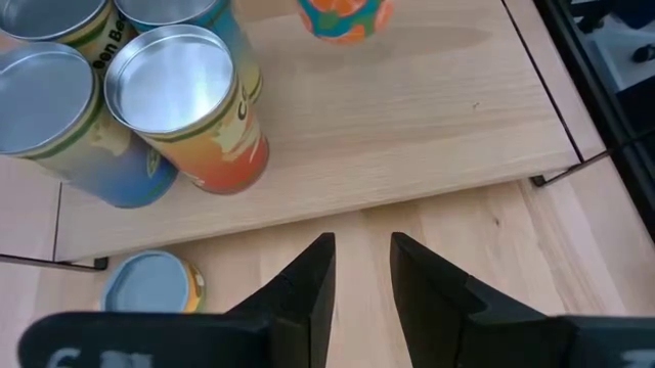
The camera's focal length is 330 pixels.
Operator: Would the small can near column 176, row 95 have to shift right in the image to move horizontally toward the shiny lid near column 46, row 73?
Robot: No.
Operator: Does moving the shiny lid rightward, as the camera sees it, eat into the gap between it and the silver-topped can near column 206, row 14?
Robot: Yes.
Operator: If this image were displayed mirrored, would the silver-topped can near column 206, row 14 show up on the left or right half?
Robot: Right.
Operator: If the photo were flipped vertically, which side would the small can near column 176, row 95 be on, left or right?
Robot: Left.
